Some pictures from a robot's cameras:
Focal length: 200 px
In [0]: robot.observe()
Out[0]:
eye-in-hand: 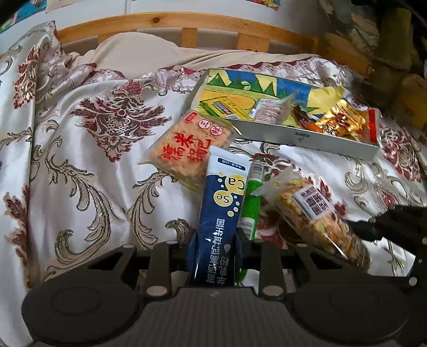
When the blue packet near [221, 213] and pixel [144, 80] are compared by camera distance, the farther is pixel [144, 80].
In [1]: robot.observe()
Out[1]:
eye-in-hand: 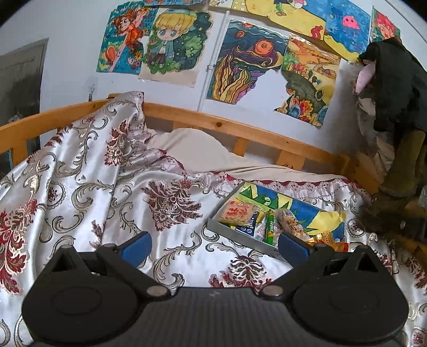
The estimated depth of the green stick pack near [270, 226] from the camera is 0.47 m.
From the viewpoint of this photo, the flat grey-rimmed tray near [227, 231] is 0.45 m away.
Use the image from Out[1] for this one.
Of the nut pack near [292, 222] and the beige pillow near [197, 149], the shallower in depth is the nut pack.
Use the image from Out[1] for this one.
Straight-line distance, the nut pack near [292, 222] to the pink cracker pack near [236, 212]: 0.14 m.
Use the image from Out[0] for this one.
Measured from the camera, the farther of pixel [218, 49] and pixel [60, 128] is pixel [218, 49].
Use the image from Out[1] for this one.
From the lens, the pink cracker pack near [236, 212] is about 0.48 m away.
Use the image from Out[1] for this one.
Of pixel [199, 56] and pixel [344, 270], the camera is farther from pixel [199, 56].
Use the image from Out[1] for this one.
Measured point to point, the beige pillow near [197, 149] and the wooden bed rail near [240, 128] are 0.19 m apart.
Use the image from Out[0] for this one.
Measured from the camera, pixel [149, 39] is 0.40 m away.
